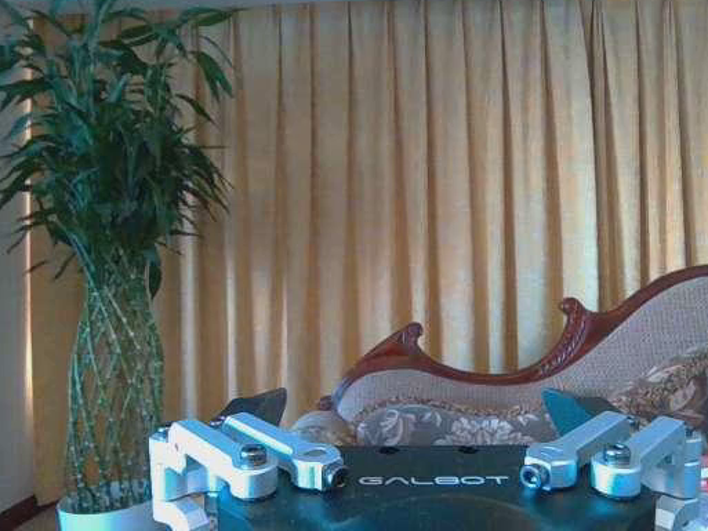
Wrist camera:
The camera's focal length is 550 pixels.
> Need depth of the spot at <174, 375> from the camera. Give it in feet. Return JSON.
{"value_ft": 8.4}
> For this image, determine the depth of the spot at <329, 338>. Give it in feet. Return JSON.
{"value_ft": 8.2}
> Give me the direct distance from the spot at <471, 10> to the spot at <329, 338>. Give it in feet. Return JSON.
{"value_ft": 5.4}
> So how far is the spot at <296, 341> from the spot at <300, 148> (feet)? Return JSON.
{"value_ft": 2.9}
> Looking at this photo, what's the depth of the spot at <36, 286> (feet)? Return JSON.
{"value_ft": 8.7}
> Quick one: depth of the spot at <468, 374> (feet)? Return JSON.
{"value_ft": 6.2}
